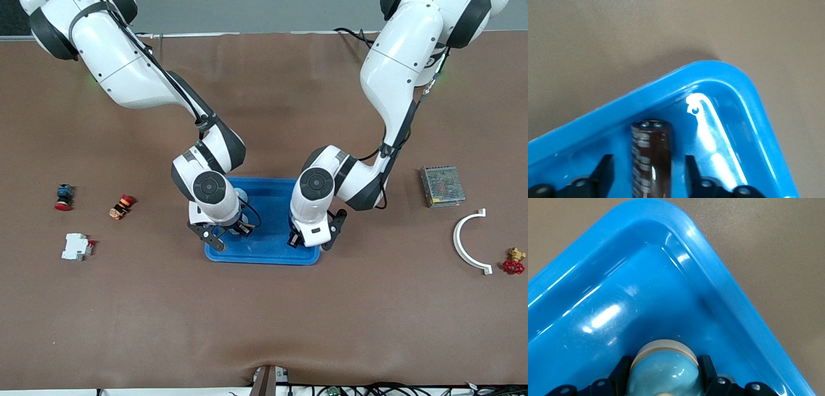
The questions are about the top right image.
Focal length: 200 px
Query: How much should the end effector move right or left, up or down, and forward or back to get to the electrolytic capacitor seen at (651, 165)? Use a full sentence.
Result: Expressed in the hand's own frame, the displacement to the electrolytic capacitor seen at (651, 165) is 4 mm right, 20 mm up and 33 mm back.
